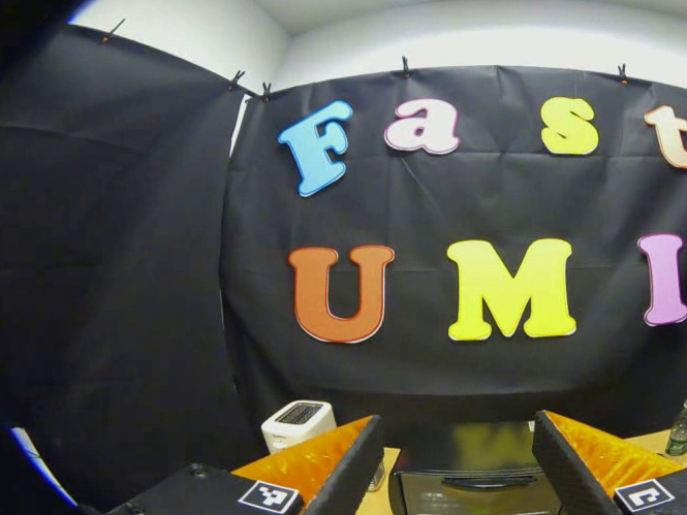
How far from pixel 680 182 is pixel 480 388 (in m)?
0.956

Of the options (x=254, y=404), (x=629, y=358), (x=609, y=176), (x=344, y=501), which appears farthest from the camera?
(x=254, y=404)

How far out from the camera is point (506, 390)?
0.693 meters

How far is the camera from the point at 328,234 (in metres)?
0.988

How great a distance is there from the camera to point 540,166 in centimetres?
78.5

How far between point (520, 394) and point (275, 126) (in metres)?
1.270

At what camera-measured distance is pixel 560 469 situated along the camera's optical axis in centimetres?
7.6

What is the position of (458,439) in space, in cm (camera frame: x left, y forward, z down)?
(-17.9, 48.4, 37.4)

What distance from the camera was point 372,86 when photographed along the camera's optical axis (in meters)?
1.034

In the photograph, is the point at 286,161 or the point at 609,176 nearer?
the point at 609,176

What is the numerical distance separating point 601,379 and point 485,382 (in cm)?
32.7

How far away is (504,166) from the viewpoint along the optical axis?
825 mm

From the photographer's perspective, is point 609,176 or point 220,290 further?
point 220,290

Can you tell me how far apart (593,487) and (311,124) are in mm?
1207

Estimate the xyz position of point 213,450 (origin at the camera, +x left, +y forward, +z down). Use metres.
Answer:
(0.485, 0.819, 0.643)

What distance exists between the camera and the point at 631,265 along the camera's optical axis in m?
0.626

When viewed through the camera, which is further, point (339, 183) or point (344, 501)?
point (339, 183)

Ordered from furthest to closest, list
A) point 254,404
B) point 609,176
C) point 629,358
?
point 254,404 → point 609,176 → point 629,358

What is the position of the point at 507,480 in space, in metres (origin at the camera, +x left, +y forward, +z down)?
(-0.197, 0.322, 0.363)

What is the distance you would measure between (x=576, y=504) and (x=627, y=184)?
39.35 inches

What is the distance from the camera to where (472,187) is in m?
0.852

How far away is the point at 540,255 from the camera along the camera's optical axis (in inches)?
29.52

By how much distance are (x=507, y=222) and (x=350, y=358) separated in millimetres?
608
